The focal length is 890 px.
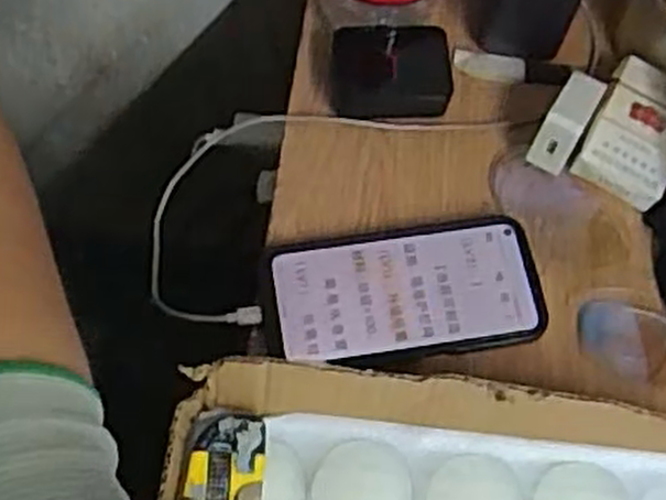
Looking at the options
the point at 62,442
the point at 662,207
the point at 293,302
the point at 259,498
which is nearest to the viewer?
the point at 62,442

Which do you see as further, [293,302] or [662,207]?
[662,207]

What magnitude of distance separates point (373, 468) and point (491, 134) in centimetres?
24.4

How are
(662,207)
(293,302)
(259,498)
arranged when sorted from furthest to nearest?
(662,207) → (293,302) → (259,498)

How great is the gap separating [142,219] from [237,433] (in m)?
0.586

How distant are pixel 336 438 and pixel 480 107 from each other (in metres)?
0.255

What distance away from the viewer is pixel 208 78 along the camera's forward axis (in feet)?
2.866

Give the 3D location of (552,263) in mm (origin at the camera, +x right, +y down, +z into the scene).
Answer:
(137, 9, 555)

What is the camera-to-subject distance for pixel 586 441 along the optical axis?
1.580 ft

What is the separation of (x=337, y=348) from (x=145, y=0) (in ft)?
1.455

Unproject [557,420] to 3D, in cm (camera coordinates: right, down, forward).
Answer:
(12.0, 9.1, 47.2)

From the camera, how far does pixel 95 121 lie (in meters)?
0.963

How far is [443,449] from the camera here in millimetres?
480

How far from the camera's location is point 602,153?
566mm

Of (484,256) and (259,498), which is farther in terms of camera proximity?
(484,256)

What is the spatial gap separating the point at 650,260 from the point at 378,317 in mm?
181

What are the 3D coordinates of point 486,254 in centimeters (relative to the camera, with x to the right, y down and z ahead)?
(9.3, 0.3, 54.1)

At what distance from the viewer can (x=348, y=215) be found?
1.859ft

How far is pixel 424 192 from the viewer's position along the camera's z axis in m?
0.580

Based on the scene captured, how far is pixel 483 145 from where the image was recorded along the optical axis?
0.594 metres

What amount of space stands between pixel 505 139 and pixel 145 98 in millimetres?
464

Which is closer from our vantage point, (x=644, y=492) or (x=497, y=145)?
(x=644, y=492)

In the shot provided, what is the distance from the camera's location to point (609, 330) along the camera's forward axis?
533 millimetres
